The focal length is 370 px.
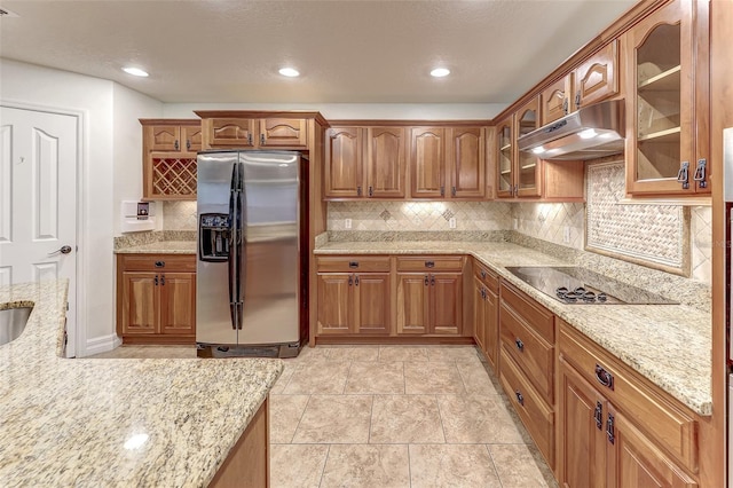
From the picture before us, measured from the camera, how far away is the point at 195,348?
356cm

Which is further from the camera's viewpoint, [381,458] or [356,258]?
[356,258]

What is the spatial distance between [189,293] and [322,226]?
1432mm

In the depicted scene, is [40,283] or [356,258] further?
[356,258]

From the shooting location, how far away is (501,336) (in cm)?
256

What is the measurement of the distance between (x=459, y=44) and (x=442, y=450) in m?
2.60

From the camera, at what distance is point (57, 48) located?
2754 millimetres

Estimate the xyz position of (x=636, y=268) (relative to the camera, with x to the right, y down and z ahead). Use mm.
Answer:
(1494, 136, 2043)

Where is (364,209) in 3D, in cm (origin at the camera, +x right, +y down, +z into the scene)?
(-2, -39, 409)

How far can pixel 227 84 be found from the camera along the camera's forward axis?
3.42 m

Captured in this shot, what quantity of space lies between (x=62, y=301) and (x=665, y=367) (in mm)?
2361

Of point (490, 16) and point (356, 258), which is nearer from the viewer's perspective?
point (490, 16)

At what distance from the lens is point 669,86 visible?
1.34 metres

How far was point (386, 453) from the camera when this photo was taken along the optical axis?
2.03 metres

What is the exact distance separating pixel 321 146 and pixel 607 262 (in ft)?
8.69

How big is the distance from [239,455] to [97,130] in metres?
3.62

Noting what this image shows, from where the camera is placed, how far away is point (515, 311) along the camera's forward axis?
2.23 m

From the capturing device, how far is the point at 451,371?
3.02 metres

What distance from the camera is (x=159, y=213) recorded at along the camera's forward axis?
159 inches

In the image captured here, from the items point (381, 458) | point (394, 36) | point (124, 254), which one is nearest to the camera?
point (381, 458)

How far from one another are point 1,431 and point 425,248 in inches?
125

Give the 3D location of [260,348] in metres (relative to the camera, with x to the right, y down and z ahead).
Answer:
(-0.96, 0.95, 3.35)

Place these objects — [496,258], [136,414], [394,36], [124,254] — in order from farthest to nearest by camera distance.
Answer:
[124,254]
[496,258]
[394,36]
[136,414]
